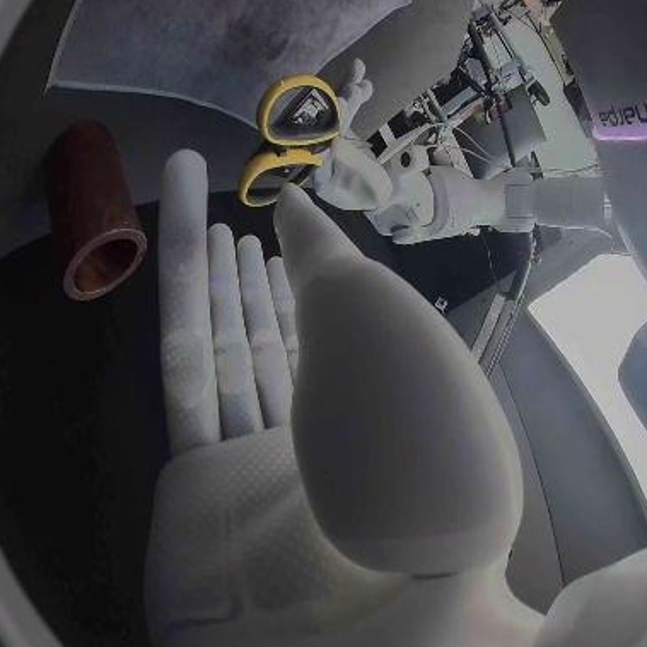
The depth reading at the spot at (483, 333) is 65.4 centimetres.
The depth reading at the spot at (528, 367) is 127.5 centimetres.
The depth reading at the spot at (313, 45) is 22.0 centimetres.
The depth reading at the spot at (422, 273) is 253.7 centimetres.
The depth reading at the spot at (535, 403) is 108.2 centimetres.
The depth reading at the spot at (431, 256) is 244.7 centimetres.
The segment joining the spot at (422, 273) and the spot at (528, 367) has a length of 151.2 centimetres.
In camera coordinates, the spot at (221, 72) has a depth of 18.5 centimetres.
